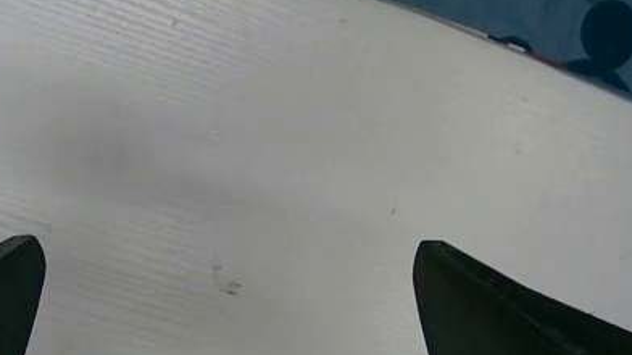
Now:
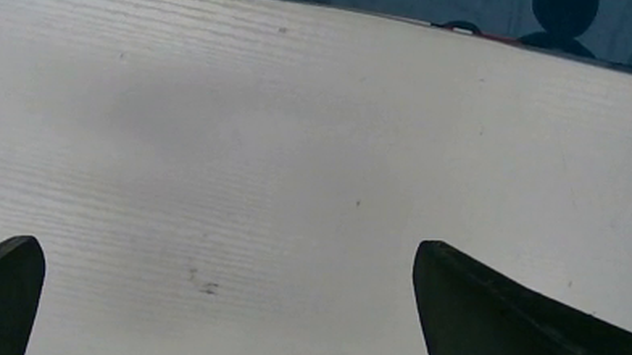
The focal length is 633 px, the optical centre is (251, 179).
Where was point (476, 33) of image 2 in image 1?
[528, 51]
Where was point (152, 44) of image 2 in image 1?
[209, 15]
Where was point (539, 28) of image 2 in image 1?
[584, 55]
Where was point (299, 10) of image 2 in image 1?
[363, 2]
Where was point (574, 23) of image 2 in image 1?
[615, 55]
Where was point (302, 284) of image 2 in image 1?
[327, 292]
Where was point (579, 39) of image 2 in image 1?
[618, 71]
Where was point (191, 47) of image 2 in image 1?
[249, 25]
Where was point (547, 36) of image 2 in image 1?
[590, 64]
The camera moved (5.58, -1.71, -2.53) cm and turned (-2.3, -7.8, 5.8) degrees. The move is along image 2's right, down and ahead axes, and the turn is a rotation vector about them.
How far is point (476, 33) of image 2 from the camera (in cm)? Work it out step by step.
In image 1: (528, 51)
Lens distortion: small
Corrected for the turn = (528, 51) rotated by (2.3, 7.8, -5.8) degrees = (624, -20)
Disparity in x = 624 - 476 = 148 px
Pixels from centre = 624 - 251 = 373 px
Depth = (focal length * move right - pixels from centre * move ahead) / disparity = (633 * 5.58 - 373 * (-2.53)) / 148 = (3532.14 - (-943.69)) / 148 = 4475.83 / 148 = 30.2 cm
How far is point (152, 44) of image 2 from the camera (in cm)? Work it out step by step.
In image 1: (209, 15)
Lens distortion: small
Corrected for the turn = (209, 15) rotated by (2.3, 7.8, -5.8) degrees = (277, -11)
Disparity in x = 277 - 152 = 125 px
Pixels from centre = 277 - 251 = 26 px
Depth = (focal length * move right - pixels from centre * move ahead) / disparity = (633 * 5.58 - 26 * (-2.53)) / 125 = (3532.14 - (-65.78)) / 125 = 3597.92 / 125 = 28.8 cm
